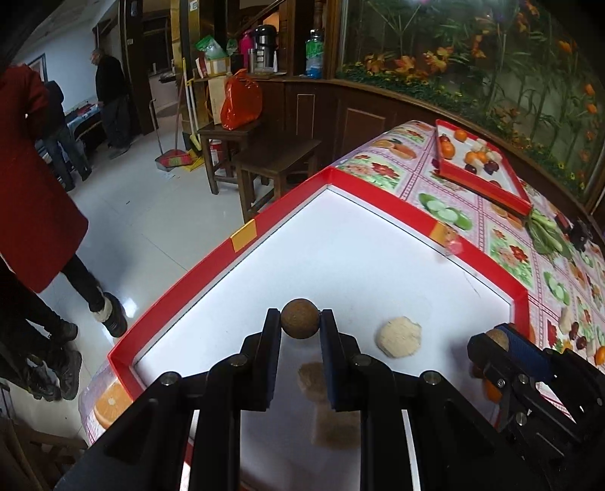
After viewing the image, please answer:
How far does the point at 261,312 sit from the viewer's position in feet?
0.51

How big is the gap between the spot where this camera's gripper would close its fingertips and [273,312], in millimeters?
21

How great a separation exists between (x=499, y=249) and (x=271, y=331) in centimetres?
30.7

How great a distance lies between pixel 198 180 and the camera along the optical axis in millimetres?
1604

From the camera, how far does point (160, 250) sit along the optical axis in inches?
46.27

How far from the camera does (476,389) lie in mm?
119

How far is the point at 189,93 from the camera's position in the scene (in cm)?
130.2

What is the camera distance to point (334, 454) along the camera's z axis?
99 millimetres

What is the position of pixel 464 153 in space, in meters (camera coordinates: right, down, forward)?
(0.370, -0.230, 0.389)

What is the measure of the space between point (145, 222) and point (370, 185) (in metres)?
1.57

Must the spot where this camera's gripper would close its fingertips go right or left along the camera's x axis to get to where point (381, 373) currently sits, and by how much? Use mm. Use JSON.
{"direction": "right", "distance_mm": 29}

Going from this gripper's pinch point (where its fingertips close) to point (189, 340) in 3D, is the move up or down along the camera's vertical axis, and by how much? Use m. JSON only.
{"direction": "down", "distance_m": 0.023}

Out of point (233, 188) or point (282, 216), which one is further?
point (233, 188)

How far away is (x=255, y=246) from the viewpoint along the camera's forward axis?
18.9cm

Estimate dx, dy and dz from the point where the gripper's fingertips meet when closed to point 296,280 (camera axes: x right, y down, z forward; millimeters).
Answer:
(-2, -16, 44)

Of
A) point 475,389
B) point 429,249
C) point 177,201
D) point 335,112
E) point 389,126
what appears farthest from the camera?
point 177,201

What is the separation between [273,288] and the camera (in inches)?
6.65

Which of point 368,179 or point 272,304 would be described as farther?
point 368,179

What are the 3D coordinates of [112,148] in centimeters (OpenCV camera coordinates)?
(-265.6, -152.7, 224.6)

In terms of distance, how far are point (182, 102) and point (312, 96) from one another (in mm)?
1144

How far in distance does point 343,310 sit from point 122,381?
0.509 feet

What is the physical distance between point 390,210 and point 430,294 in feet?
0.30

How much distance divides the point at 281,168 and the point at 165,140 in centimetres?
225.9

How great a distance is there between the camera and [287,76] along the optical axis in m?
1.05

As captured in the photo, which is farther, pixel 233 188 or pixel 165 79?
pixel 165 79

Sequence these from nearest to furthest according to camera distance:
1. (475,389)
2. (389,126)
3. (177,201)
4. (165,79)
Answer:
(475,389), (389,126), (177,201), (165,79)

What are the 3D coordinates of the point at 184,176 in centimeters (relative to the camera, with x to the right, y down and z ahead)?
(-93.1, -64.0, 164.9)
